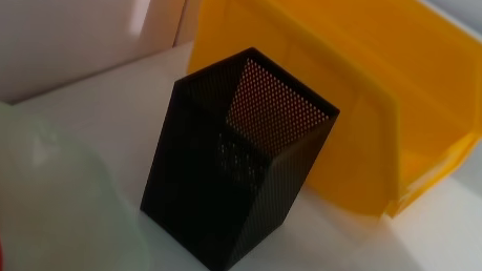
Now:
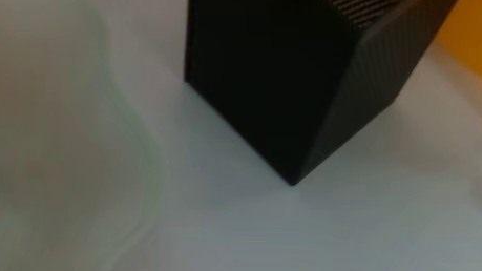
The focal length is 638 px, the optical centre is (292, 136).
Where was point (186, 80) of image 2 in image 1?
[142, 209]
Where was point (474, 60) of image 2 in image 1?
[331, 195]
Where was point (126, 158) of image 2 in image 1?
[120, 248]
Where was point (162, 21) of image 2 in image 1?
[121, 171]
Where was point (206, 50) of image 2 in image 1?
[163, 185]
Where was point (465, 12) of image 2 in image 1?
[323, 163]
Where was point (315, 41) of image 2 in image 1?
[243, 170]
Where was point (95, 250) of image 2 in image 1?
out of view
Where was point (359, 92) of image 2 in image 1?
[265, 206]
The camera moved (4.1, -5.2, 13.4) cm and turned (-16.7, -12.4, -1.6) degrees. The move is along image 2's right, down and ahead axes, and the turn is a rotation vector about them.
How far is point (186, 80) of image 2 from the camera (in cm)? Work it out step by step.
In image 1: (142, 209)
Lens distortion: small
Without the rotation = (142, 209) rotated by (16.7, 12.4, 1.6) degrees = (284, 19)
Shift in x = 284 - 186 = 98 px
Pixels from centre = 284 - 292 = -8 px
Depth = (focal length * move right - pixels from centre * move ahead) / shift = (638 * 4.1 - (-8) * 13.4) / 98 = (2615.8 - (-107.2)) / 98 = 2723 / 98 = 27.8 cm
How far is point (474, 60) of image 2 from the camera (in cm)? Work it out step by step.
In image 1: (331, 195)
Lens distortion: small
Without the rotation = (331, 195) rotated by (16.7, 12.4, 1.6) degrees = (477, 8)
Shift in y = 8 - 60 = -52 px
Pixels from centre = 8 - 136 = -128 px
Depth = (focal length * move down - pixels from centre * move ahead) / shift = (638 * (-5.2) - (-128) * 13.4) / (-52) = (-3317.6 - (-1715.2)) / (-52) = -1602.4 / (-52) = 30.8 cm
